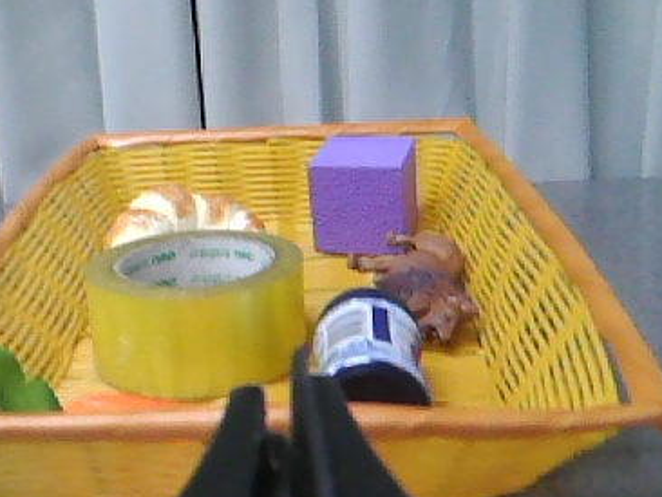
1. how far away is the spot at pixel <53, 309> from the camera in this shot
18.9 in.
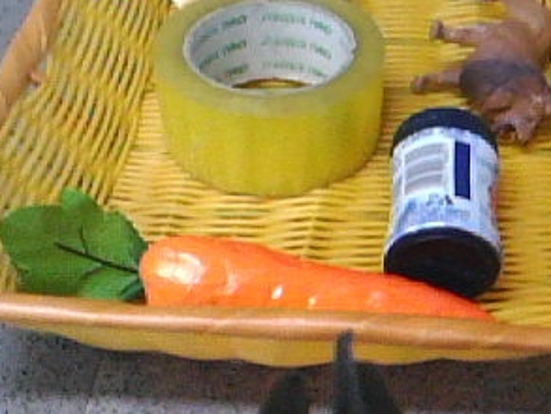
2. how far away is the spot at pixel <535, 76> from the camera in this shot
17.4 in.
